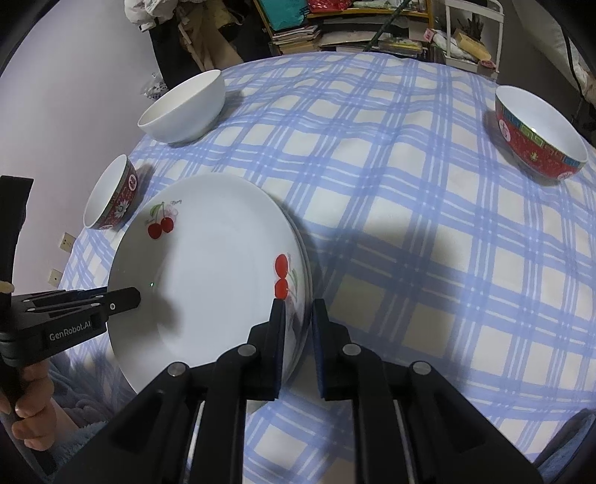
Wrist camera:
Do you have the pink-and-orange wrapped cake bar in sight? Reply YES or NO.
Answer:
NO
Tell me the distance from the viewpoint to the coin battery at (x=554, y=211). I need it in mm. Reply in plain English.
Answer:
I can't find the coin battery in this picture.
